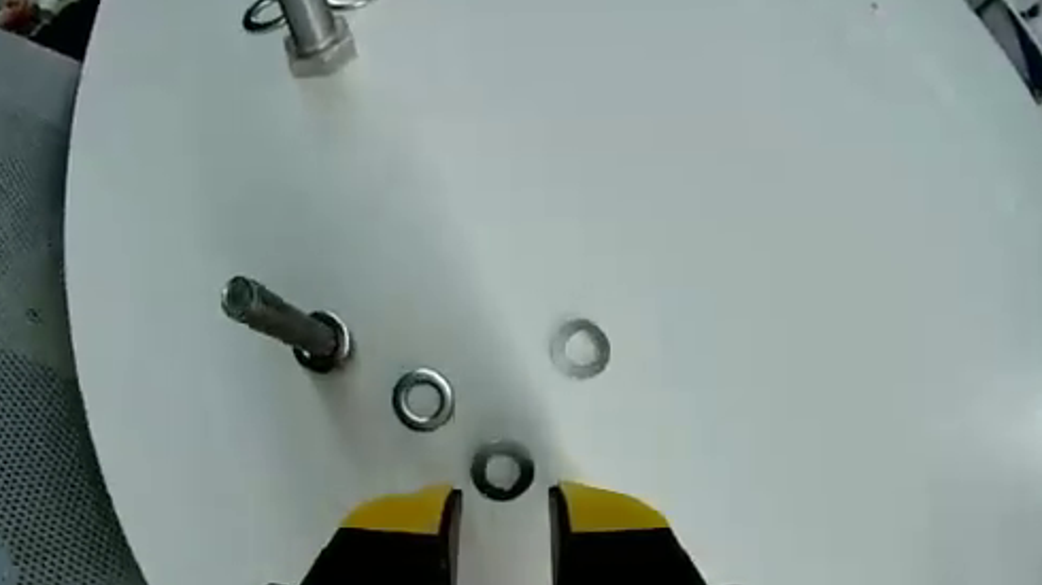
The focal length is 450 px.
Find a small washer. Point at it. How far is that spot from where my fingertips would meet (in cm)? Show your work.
Where the fingertips would meet: pixel (523, 472), depth ≈ 12.8 cm
Small washer: pixel (417, 379), depth ≈ 14.0 cm
Ahead = object depth - fingertip depth = 14.0 - 12.8 = 1.2 cm
Right of the fingertips ≈ -3.3 cm
Down from the fingertips ≈ -2.6 cm
Distance = sqrt(ahead^2 + right^2 + down^2) = sqrt(1.2^2 + (-3.3)^2 + (-2.6)^2) = 4.4 cm
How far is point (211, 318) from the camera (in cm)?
14.5
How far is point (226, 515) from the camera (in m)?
0.125
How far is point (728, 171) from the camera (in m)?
0.165
